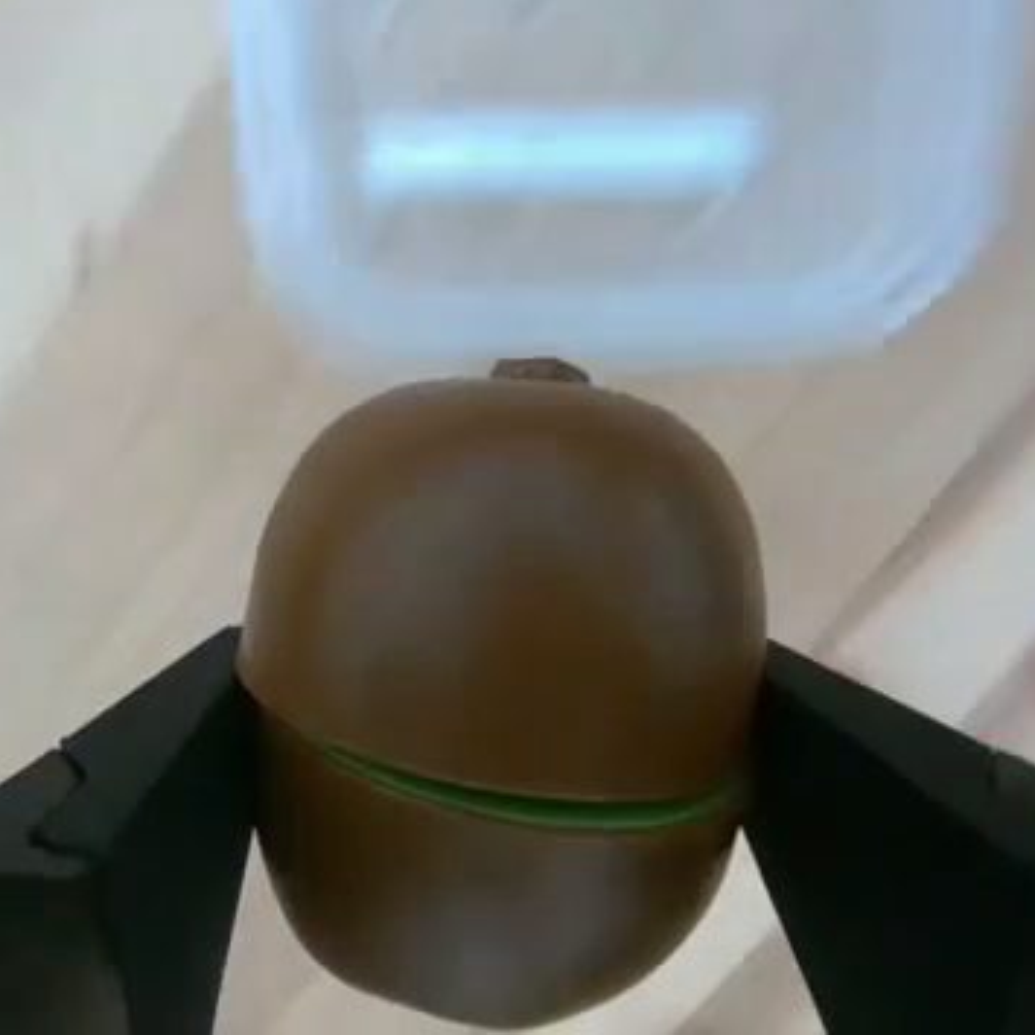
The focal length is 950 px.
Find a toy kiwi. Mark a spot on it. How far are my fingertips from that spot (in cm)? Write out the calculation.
Where the fingertips would meet: at (511, 684), depth ~ 11.0 cm
Toy kiwi: at (505, 631), depth ~ 7.9 cm
Forward = object depth - fingertip depth = 7.9 - 11.0 = -3.1 cm
Right of the fingertips ~ -0.3 cm
Down from the fingertips ~ -1.0 cm
Straight-line distance = sqrt(forward**2 + right**2 + down**2) = sqrt((-3.1)**2 + (-0.3)**2 + (-1.0)**2) = 3.3 cm
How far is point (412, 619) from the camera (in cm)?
7.9
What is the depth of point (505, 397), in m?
0.086
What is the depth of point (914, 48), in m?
0.200
